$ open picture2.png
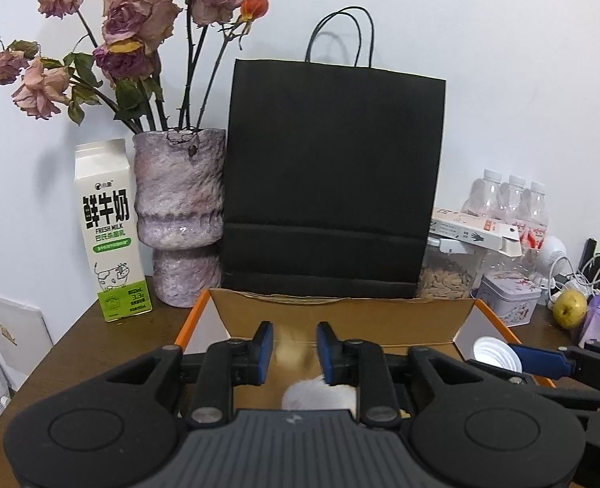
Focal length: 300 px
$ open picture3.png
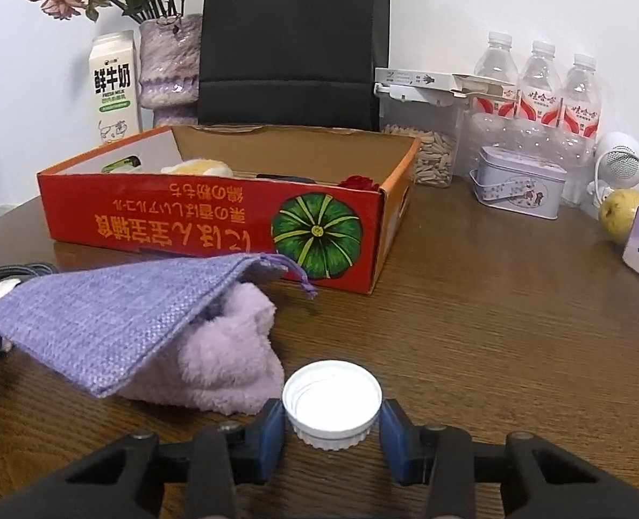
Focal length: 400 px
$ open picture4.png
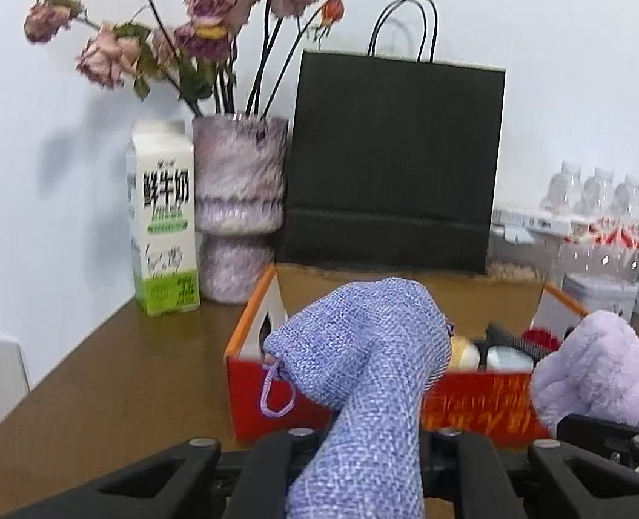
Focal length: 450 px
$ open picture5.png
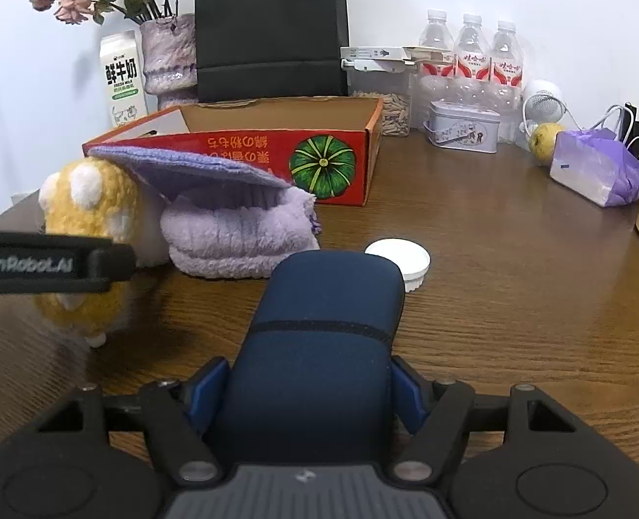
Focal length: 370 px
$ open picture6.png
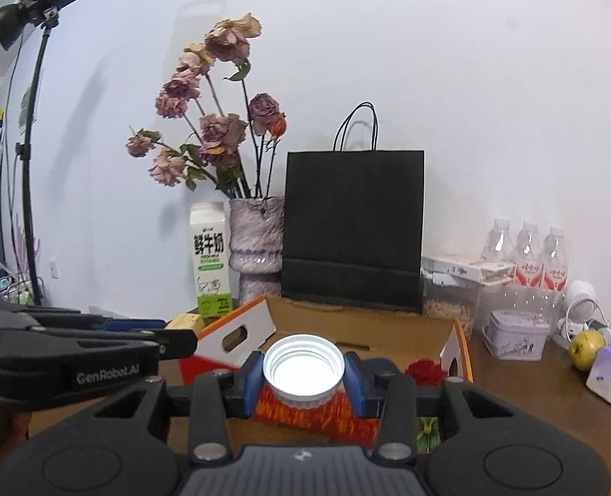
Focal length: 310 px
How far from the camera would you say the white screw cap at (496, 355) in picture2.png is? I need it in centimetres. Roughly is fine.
16 centimetres
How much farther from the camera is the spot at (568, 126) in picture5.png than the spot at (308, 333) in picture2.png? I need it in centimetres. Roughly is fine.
17 centimetres
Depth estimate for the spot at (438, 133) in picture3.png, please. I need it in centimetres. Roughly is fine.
48 centimetres
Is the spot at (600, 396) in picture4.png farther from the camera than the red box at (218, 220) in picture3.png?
no
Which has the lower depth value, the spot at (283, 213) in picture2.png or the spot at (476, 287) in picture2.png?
the spot at (283, 213) in picture2.png
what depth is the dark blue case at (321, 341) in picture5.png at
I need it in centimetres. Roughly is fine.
13 centimetres
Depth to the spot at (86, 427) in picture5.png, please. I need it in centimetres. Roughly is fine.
6 centimetres
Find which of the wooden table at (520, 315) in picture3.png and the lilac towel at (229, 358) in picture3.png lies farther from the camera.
the wooden table
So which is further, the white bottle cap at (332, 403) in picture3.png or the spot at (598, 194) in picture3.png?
the spot at (598, 194) in picture3.png
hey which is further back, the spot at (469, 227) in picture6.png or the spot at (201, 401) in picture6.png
the spot at (469, 227) in picture6.png
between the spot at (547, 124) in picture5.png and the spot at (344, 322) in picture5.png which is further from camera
the spot at (547, 124) in picture5.png
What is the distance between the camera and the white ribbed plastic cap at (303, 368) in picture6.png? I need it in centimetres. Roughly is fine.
14 centimetres
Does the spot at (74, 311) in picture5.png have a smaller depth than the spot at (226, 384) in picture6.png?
no
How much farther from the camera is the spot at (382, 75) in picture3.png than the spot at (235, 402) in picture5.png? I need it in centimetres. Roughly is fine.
36 centimetres
